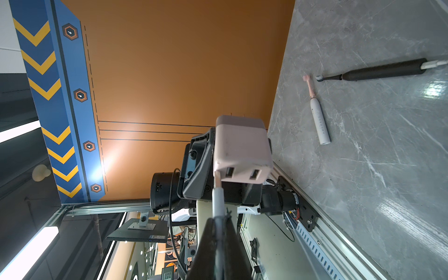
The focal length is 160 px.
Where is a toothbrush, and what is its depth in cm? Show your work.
Location: (319, 121)
Endpoints: (305, 75), (325, 144)
Size in pixels = √((325 - 305)² + (144 - 75)²) = 72 px
Real size ≈ 21.9 cm
Distance = focal length × real size / size in pixels = 160 × 21.9 / 72 = 48.7 cm
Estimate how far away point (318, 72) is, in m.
0.485
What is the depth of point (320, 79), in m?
0.459
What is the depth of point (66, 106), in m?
0.595
